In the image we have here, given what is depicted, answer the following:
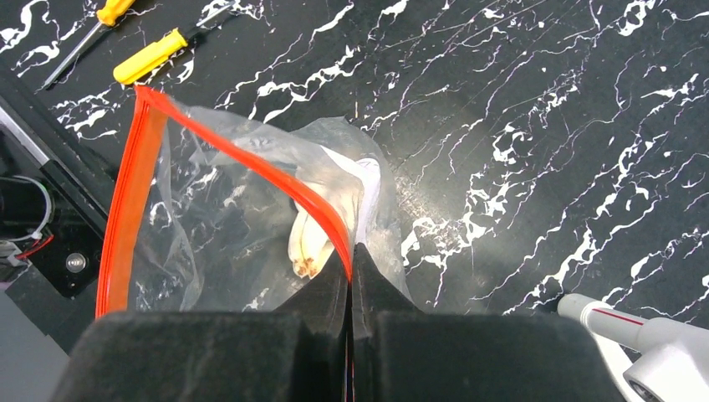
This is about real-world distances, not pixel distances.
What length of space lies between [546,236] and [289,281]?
26.9 cm

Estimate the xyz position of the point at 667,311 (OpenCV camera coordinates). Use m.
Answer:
(0.322, 0.109, 0.369)

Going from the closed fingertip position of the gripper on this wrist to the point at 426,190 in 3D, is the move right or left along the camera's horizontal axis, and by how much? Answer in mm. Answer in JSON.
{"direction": "right", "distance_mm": 76}

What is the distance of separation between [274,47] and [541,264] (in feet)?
1.181

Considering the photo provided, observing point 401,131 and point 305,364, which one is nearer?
point 305,364

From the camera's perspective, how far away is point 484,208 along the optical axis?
1.231 ft

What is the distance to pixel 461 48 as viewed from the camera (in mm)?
383

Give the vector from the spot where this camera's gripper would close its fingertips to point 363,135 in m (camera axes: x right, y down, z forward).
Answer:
(0.010, -0.091, 0.229)

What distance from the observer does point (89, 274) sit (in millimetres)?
368

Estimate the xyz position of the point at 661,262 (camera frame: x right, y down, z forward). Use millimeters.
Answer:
(318, 60, 372)

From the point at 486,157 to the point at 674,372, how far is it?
0.227 meters

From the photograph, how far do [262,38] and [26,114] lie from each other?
0.267 m

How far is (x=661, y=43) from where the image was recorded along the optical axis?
1.253 feet

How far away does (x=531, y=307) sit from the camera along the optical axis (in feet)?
1.216

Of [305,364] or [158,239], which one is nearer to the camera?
[305,364]

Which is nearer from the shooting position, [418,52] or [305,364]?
[305,364]

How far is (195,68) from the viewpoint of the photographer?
0.384 meters

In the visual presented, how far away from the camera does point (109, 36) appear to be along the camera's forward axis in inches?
15.20

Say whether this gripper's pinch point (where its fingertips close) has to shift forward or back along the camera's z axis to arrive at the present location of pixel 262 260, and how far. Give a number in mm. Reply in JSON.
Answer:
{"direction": "forward", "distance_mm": 227}

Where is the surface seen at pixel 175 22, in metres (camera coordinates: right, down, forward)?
(-0.194, -0.196, 0.386)

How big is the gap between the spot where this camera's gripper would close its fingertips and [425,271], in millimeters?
241

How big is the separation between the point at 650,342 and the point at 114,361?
323 mm

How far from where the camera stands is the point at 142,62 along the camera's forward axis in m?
0.370

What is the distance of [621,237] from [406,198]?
0.228 meters

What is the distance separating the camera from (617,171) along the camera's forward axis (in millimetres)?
376
